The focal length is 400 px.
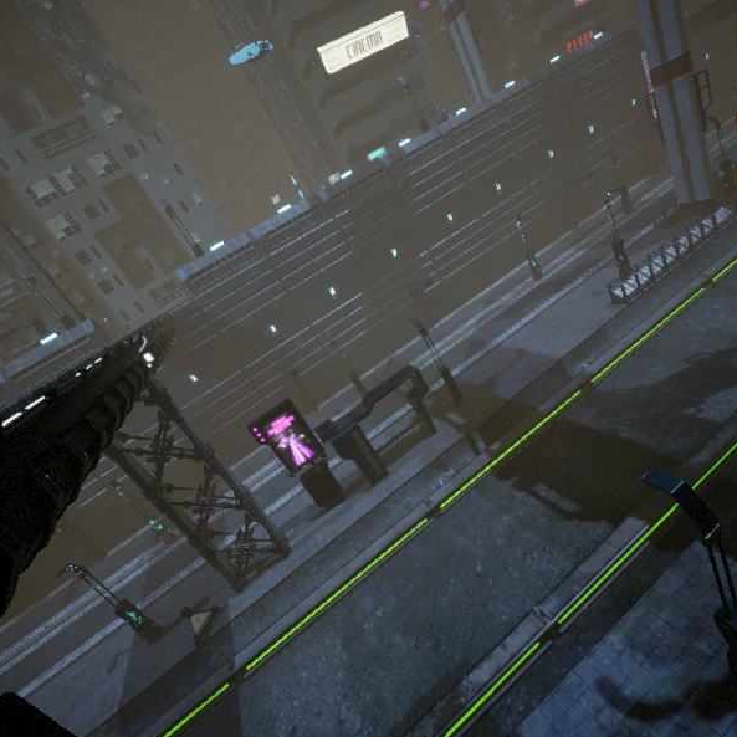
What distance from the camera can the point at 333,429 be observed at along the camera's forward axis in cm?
1974

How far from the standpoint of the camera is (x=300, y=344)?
1228 inches

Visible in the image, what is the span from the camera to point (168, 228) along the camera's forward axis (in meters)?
42.4

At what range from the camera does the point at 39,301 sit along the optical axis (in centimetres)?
3423

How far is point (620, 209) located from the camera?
119ft

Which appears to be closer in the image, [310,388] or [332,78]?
[310,388]

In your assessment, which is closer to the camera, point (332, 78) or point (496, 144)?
point (496, 144)

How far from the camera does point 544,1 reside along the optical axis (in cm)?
4432

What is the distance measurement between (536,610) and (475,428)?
9247 millimetres

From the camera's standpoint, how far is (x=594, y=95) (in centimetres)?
3635

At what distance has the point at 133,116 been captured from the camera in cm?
3581

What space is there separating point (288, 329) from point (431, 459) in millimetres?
16100

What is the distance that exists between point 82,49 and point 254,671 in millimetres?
45122

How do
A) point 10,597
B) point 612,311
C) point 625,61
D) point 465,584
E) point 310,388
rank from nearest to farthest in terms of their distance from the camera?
1. point 10,597
2. point 465,584
3. point 612,311
4. point 310,388
5. point 625,61

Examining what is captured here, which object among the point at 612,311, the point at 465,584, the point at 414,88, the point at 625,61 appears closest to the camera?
the point at 465,584

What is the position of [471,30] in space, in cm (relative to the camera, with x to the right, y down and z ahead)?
(897, -2940, 3367)

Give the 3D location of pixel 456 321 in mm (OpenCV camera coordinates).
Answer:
(7411, -3994, 33197)

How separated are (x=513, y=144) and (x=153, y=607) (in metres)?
42.1

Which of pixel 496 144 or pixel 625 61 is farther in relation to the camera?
pixel 625 61

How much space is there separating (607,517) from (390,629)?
343 inches

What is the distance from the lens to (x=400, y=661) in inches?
535

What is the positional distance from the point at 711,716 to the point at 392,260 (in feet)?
96.9

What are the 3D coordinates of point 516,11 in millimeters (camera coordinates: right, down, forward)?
(16736, -40387, 43720)
